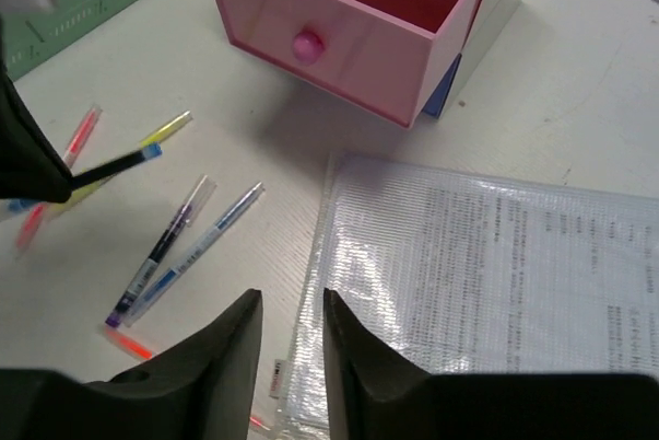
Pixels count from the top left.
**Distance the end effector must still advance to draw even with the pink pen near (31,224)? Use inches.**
The axial distance from the jaws to the pink pen near (31,224) is 6.4in.

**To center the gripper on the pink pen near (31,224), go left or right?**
The pink pen near (31,224) lies to the gripper's left.

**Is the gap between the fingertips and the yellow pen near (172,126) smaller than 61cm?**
yes

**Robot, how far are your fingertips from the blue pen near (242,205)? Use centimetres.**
Distance from the claw tips to the blue pen near (242,205) is estimated at 21.8cm.

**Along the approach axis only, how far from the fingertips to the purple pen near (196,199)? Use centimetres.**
The along-axis distance from the fingertips to the purple pen near (196,199) works out to 17.9cm.

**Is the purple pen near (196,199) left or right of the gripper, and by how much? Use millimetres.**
Centering the tool tip on the purple pen near (196,199) calls for a sideways translation of 90mm to the left.

